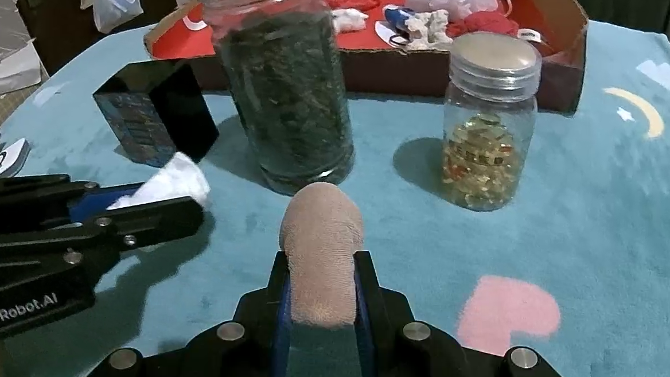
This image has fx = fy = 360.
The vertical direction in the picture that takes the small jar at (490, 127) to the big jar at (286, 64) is up.
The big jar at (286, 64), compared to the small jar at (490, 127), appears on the left side in the image.
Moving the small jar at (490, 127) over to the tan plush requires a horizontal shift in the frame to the left.
